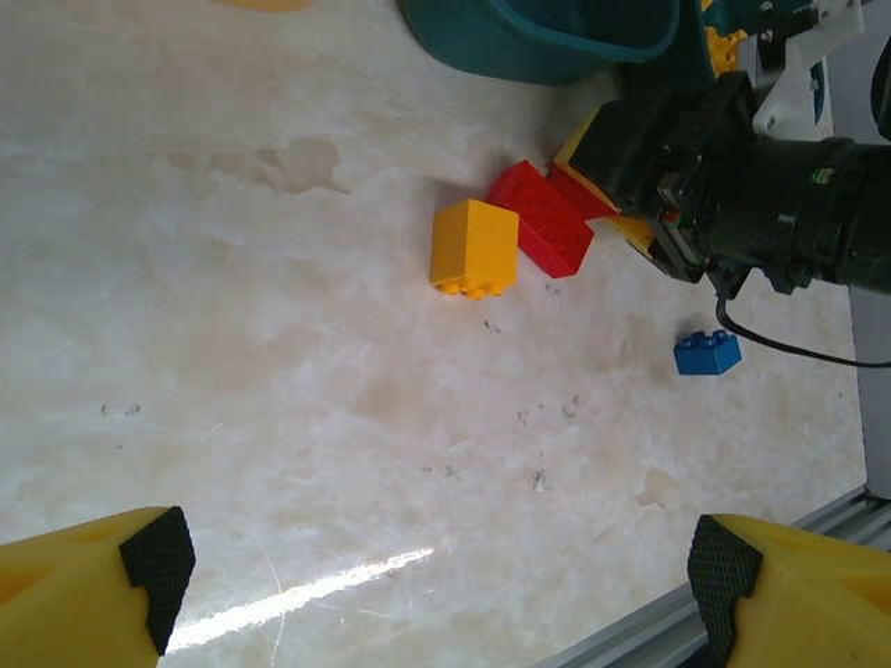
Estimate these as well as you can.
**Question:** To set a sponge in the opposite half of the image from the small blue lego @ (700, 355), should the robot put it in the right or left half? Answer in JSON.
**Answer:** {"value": "left"}

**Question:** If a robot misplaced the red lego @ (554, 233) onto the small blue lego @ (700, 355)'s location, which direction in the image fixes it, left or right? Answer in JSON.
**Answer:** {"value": "left"}

